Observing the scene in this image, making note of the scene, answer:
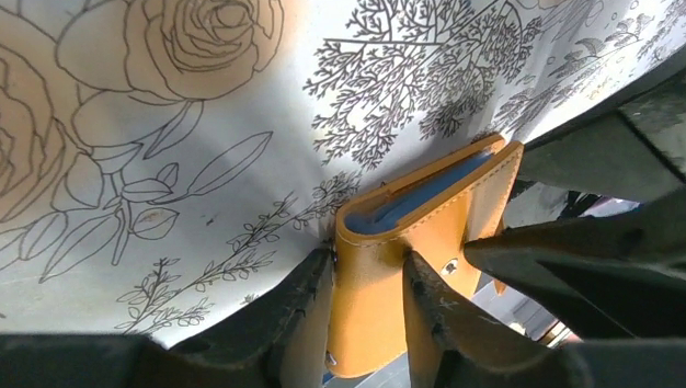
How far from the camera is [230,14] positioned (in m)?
0.07

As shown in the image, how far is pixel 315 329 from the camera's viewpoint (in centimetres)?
10.6

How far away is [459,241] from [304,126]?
0.09 meters

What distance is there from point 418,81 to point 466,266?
95 millimetres

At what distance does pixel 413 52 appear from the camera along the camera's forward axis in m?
0.11

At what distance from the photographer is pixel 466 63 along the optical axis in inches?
4.99

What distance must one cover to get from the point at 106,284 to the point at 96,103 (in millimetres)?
45

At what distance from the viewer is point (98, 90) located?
2.77 inches

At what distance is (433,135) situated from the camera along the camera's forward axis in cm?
14.4

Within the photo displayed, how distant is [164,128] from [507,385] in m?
0.07

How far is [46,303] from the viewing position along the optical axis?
0.305 feet

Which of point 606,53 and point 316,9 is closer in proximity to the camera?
point 316,9

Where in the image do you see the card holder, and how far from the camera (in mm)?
[419,215], 142 mm

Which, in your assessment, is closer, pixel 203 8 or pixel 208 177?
pixel 203 8

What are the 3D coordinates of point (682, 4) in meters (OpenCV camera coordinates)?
(0.156, -0.087, 0.207)

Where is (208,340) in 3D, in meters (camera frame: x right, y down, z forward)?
(-0.022, 0.024, 0.077)

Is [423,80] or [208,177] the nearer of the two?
[208,177]

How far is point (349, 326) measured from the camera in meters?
0.17
